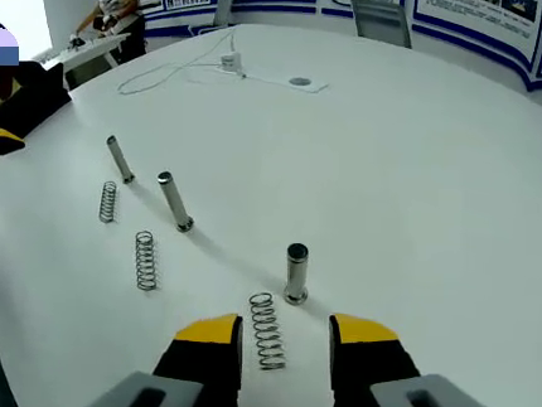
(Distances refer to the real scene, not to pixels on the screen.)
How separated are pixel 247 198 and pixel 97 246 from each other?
0.157 m

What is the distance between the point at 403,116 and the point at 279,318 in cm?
34.2

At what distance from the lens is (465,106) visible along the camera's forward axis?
39.4cm

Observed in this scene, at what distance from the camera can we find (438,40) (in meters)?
1.380

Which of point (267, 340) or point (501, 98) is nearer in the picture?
point (267, 340)

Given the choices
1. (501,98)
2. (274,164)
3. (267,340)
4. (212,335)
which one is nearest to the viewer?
(212,335)

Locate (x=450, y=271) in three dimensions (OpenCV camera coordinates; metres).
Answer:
(0.147, 0.058, 0.178)

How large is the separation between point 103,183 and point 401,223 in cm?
33.1

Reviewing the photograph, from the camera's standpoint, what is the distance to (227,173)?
27.6cm

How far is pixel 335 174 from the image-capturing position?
0.266m

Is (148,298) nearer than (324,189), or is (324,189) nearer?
(148,298)

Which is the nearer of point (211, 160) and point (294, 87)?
point (211, 160)

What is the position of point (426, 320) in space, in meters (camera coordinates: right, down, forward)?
(0.110, 0.086, 0.154)

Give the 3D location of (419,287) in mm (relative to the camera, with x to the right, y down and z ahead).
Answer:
(111, 66, 172)

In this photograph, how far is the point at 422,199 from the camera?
23.5 cm

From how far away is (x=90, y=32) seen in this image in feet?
9.495

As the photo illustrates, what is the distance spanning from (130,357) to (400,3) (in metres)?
2.250

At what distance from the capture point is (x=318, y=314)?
0.169 metres

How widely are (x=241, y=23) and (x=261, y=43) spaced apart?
2.247m

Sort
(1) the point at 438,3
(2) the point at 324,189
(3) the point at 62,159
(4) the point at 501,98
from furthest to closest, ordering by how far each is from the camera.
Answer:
(1) the point at 438,3, (4) the point at 501,98, (3) the point at 62,159, (2) the point at 324,189

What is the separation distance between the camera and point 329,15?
5.895 ft

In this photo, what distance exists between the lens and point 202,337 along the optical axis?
86 mm

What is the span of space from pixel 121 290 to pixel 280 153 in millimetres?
216
